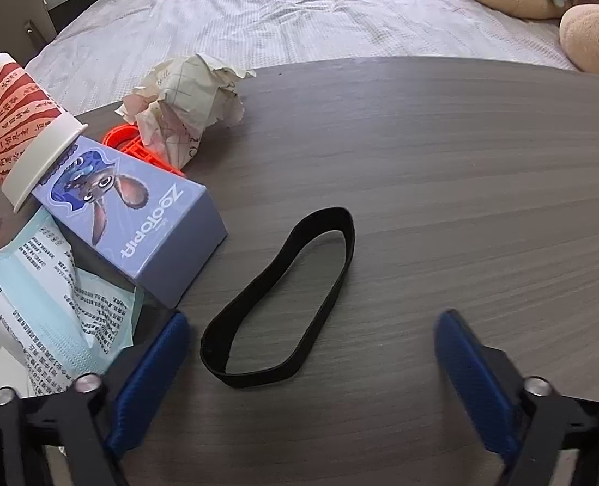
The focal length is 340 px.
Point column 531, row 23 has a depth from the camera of 508 millimetres.
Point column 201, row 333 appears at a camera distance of 124 millimetres.
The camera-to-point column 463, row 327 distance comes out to 97 millimetres.
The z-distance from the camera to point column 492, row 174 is 151 millimetres.
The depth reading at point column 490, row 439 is 63 millimetres.
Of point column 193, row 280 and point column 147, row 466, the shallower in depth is point column 147, row 466.
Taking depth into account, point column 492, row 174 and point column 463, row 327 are 96 millimetres apart.
